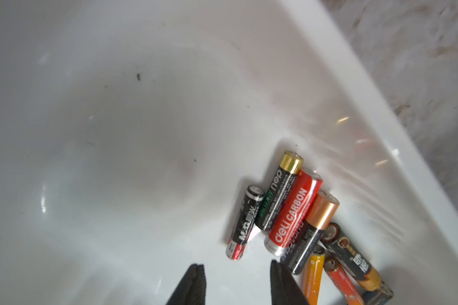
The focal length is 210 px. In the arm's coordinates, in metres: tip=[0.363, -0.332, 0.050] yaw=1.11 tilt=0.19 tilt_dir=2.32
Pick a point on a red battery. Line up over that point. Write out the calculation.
Red battery: pixel (308, 182)
Going straight down, the gripper lands at: (235, 232)
Gap right in the image ≈ 0.039 m
Gap up in the image ≈ 0.030 m
Image right, in the arm's axes = (cos(yaw), sin(yaw)) = (cos(1.11), sin(1.11)) = (0.445, 0.896)
Image up, in the arm's axes = (-sin(yaw), cos(yaw)) = (-0.896, 0.445)
Move = gap right · image right + gap up · image up = 0.039 · (0.445, 0.896) + 0.030 · (-0.896, 0.445) = (-0.010, 0.048) m
Goal = tip + move = (0.363, -0.332) + (-0.010, 0.048) = (0.353, -0.284) m
Distance to move = √((-0.010)² + 0.048²) = 0.049 m
Lined up before the move (within 0.02 m)? 0.049 ≥ 0.02, so no
